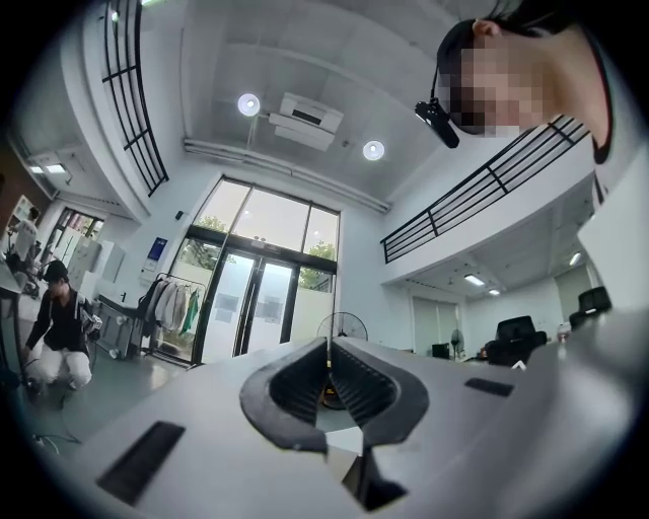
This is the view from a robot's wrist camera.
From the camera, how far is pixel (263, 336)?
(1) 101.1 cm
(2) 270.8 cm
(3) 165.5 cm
2

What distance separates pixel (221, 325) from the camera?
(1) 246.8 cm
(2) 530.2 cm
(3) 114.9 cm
1

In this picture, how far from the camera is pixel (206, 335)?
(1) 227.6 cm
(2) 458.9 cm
1

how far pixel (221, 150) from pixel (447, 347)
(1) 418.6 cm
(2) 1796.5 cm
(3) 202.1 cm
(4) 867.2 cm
4

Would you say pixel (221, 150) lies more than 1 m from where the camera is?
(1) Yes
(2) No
1

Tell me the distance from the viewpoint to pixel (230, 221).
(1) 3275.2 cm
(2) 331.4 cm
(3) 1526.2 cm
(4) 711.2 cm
2

